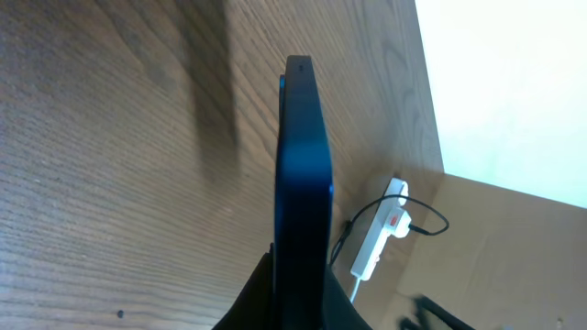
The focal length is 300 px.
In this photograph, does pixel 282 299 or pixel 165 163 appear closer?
pixel 282 299

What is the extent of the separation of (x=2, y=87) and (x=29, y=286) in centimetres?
11.4

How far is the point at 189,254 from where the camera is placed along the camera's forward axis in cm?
25.8

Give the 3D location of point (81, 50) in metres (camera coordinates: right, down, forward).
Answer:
(-0.118, -0.063, 0.162)

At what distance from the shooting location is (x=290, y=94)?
8.4cm

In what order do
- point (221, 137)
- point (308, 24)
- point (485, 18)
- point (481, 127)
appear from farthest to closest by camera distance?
point (481, 127)
point (485, 18)
point (308, 24)
point (221, 137)

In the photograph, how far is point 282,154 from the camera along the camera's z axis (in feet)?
0.20

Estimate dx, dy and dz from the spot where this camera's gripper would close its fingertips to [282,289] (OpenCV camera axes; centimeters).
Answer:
(-0.2, -0.8, -3.3)

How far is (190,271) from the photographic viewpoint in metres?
0.26

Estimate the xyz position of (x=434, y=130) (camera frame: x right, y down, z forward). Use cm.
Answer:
(35.0, -8.8, 75.2)

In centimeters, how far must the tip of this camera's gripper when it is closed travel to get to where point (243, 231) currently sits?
21.7

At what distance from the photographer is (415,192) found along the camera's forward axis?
2.517ft

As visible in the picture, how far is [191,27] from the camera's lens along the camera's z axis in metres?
0.20

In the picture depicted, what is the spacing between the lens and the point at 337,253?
494 millimetres

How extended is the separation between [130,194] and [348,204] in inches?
13.39

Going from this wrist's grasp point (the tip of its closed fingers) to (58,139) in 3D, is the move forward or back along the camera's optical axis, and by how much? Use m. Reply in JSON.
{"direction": "forward", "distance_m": 0.069}

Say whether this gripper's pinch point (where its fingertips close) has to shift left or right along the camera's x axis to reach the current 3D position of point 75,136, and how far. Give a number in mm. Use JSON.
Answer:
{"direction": "left", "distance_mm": 126}

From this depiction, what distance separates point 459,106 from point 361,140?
0.34 metres

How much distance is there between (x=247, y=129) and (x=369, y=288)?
0.56 metres

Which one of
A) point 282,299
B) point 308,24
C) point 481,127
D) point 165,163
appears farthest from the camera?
point 481,127

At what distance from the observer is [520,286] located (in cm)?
74.7

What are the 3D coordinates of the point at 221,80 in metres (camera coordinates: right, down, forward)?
(-0.059, -0.067, 0.234)

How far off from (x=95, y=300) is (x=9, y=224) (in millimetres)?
79

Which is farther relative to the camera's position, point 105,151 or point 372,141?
point 372,141

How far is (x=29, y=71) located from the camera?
0.486 feet

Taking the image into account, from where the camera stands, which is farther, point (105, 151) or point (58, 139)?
point (105, 151)

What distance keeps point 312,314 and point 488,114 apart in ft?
2.30
